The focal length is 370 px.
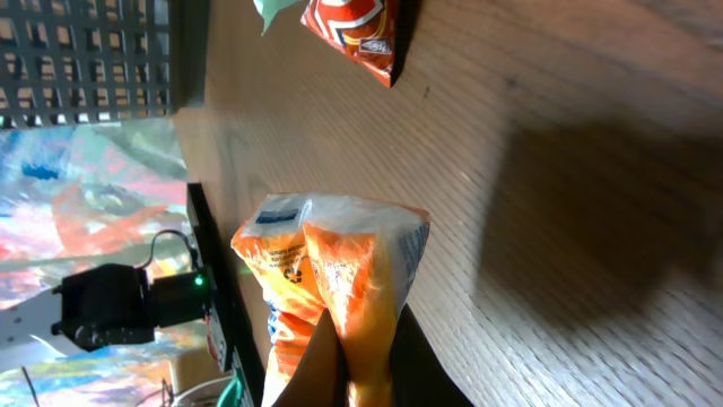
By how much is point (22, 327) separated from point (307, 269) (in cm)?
45.0

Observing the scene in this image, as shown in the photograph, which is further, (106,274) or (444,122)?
(106,274)

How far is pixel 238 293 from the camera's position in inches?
17.42

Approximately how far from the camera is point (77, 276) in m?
0.41

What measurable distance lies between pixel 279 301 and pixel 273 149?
215 millimetres

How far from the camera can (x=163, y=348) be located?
1422 millimetres

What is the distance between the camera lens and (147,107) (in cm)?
47.2

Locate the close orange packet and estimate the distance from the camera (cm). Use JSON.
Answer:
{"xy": [340, 271], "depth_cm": 7.4}

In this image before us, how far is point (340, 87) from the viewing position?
7.87 inches

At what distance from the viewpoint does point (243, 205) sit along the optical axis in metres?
0.39

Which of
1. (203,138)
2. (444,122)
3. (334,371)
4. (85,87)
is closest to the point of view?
(334,371)

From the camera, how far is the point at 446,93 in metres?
0.14

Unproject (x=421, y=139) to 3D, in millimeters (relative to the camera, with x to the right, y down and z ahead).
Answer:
(26, -26, 150)

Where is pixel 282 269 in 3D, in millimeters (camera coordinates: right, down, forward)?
(-19, 17, 93)

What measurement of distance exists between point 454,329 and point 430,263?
27 millimetres

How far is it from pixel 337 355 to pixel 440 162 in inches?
3.68

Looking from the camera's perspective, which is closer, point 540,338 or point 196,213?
point 540,338

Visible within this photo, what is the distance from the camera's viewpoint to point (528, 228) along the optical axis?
11.4 cm
